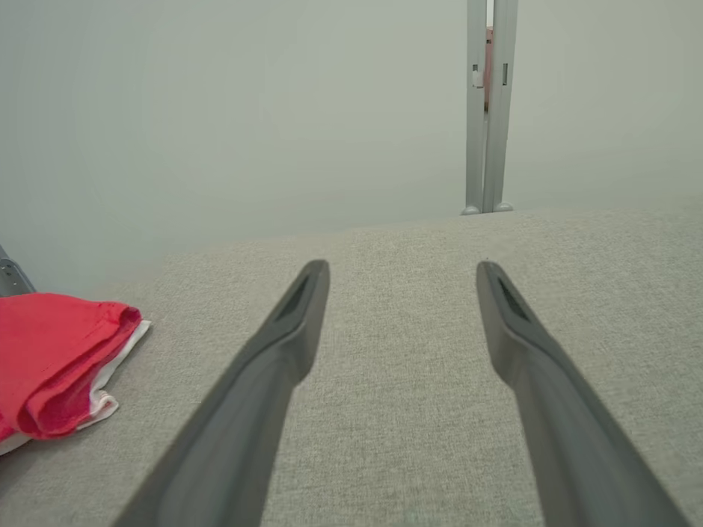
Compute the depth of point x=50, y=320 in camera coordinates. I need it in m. 0.282 m
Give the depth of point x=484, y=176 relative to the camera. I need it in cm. 68.3 cm
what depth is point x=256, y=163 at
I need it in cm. 69.2 cm
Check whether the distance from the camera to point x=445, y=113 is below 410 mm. no
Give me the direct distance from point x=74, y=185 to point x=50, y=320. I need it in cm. 57.1 cm
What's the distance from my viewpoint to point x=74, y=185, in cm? 72.8 cm
